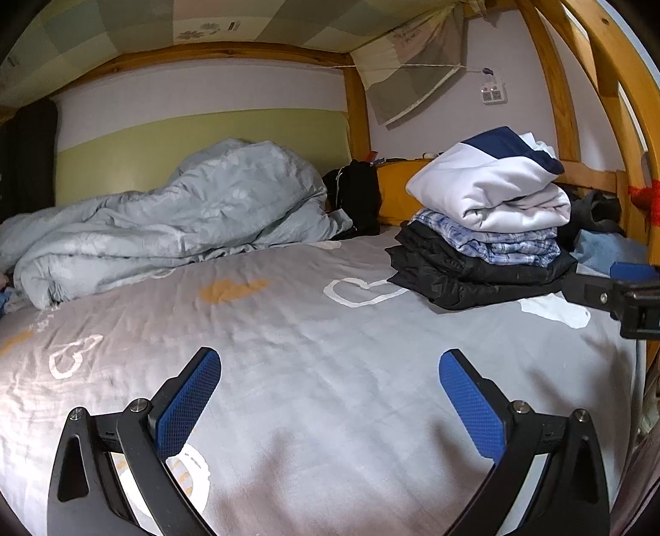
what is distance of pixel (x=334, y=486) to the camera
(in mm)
Roughly 106 millimetres.
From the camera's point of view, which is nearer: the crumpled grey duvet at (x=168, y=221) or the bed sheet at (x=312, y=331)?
The bed sheet.
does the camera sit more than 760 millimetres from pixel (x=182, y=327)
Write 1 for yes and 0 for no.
0
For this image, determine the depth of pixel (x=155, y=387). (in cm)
Roughly 18.7 centimetres.
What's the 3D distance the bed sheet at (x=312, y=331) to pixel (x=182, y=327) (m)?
Roughly 0.190 metres.
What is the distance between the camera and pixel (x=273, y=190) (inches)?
Roughly 26.9 inches.
